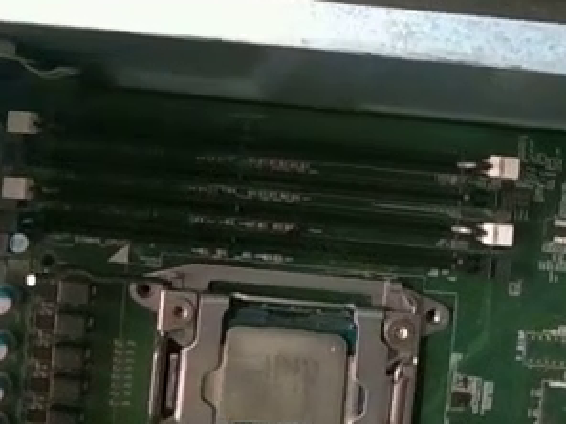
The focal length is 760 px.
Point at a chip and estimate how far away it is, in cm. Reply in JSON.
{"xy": [280, 375], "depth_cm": 23.7}
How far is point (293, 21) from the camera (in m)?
0.098
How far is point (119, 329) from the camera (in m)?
0.246
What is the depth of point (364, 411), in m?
0.237
